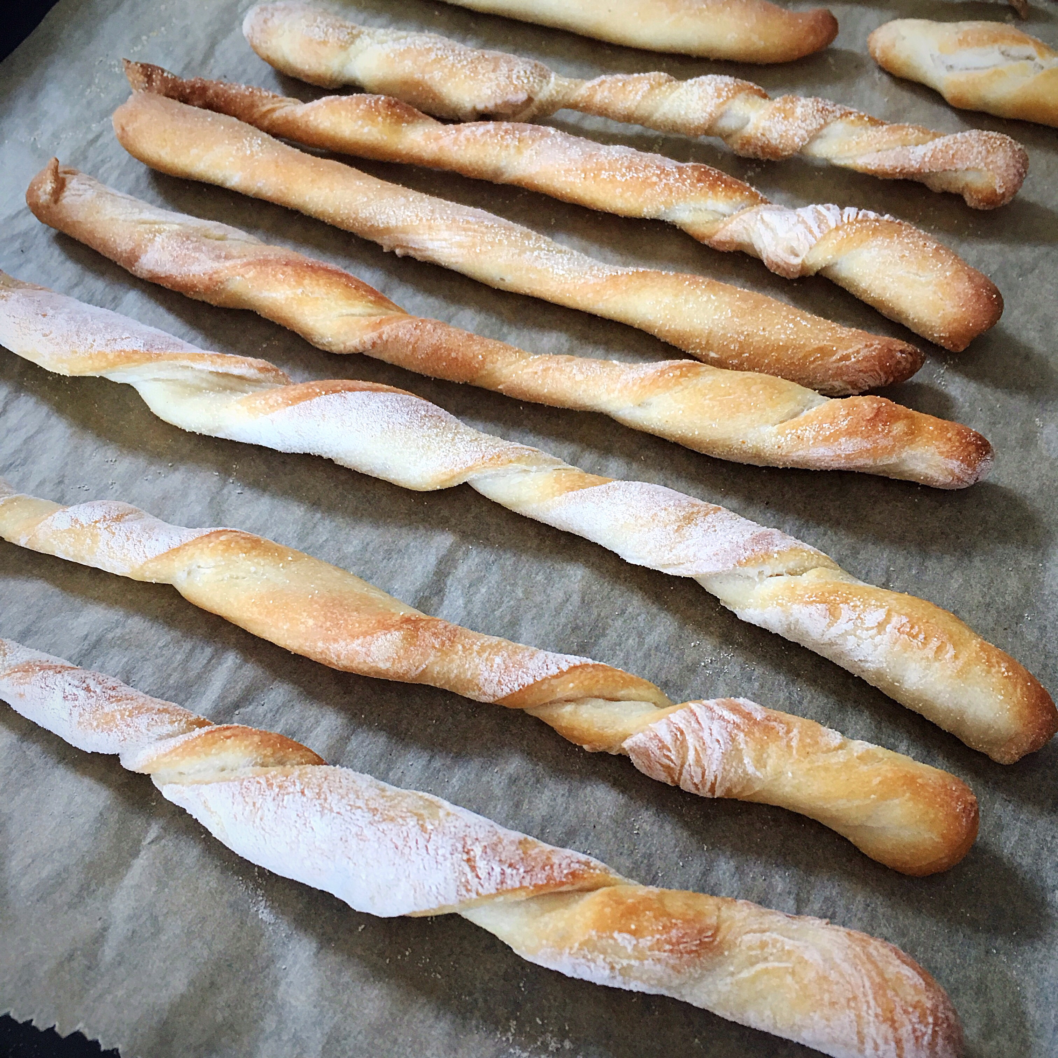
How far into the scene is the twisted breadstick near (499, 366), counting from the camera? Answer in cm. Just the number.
36.2

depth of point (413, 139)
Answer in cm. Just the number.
40.1

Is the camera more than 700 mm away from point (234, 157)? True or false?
false

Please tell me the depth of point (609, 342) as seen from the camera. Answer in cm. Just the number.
38.0

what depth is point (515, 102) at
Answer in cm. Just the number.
40.2

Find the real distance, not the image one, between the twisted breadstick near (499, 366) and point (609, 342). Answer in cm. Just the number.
3.5

